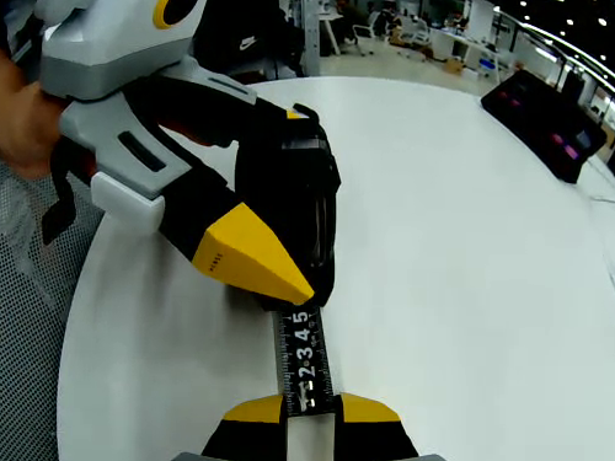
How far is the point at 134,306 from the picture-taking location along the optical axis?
0.154m

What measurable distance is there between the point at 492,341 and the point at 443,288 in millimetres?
50

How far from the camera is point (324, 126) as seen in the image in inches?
10.85

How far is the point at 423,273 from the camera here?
158 millimetres

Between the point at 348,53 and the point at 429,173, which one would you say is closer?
the point at 429,173

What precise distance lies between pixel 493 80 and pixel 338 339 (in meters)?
4.866

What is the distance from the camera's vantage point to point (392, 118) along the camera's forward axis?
0.946ft

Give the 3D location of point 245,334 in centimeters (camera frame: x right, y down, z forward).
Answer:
(-3.7, 6.1, 14.2)

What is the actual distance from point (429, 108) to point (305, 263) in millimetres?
328

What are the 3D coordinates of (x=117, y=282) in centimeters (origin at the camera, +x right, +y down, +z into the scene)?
(-15.5, 3.6, 16.8)

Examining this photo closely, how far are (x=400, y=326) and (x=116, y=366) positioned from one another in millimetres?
189

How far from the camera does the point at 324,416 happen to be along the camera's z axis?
10.9 cm

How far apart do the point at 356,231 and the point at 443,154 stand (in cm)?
15.2

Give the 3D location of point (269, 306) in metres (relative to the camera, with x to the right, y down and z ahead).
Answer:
(-0.022, 0.044, 0.145)

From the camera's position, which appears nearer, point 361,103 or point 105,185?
point 105,185

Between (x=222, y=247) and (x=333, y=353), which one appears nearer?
(x=222, y=247)

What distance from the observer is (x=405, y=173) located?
21.9cm

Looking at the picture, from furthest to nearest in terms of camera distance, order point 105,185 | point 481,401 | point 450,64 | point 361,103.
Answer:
point 450,64 > point 361,103 > point 481,401 > point 105,185

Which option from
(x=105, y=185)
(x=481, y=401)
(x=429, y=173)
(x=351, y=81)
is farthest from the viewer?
(x=351, y=81)

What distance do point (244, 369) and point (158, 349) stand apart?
0.061 m

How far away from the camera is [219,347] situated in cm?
13.6

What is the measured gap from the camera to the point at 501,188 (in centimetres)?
21.4

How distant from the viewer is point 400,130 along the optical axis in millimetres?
267
